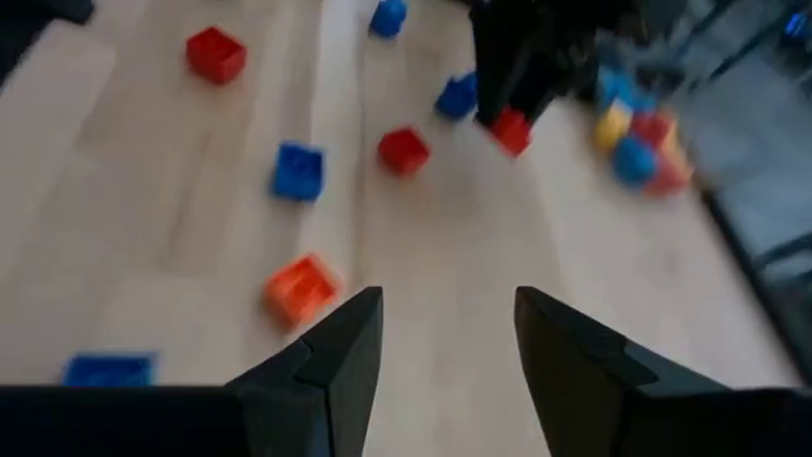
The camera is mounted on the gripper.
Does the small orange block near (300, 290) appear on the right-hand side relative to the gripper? nope
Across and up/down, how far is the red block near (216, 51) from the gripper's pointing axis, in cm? 15.6cm left, 7.4cm up
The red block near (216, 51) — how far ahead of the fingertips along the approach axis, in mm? approximately 240mm
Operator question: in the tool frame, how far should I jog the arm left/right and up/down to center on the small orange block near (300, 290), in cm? 7.3cm left, 6.0cm down
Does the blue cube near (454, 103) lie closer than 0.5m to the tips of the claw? yep
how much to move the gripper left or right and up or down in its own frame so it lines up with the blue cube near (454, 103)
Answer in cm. 3.6cm right, 3.0cm up
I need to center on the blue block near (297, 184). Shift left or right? left
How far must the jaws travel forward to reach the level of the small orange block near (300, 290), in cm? approximately 11.5cm
